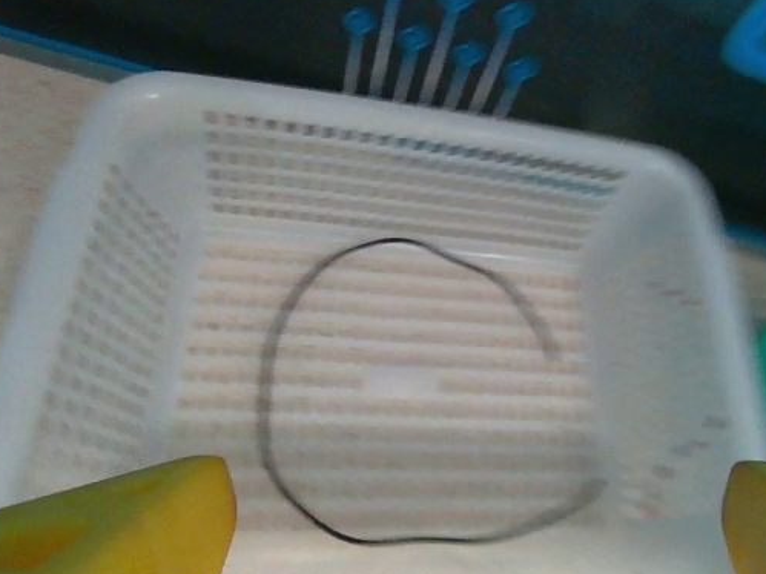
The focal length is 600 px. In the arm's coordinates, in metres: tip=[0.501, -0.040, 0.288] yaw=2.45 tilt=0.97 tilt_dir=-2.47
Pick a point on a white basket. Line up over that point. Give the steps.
White basket: at (653, 321)
Where the gripper would land: (333, 546)
Gap right in the image ≈ 0.179 m
Gap up in the image ≈ 0.131 m
Image right, in the arm's axes = (cos(yaw), sin(yaw)) = (cos(2.45), sin(2.45)) = (-0.770, 0.638)
Image up, in the arm's axes = (-sin(yaw), cos(yaw)) = (-0.638, -0.770)
Move = gap right × image right + gap up × image up = 0.179 × (-0.770, 0.638) + 0.131 × (-0.638, -0.770) = (-0.221, 0.013) m
Goal = tip + move = (0.501, -0.040) + (-0.221, 0.013) = (0.280, -0.027) m
Distance to move = √((-0.221)² + 0.013²) = 0.221 m
Already lined up (within 0.02 m)? 0.221 ≥ 0.02, so no
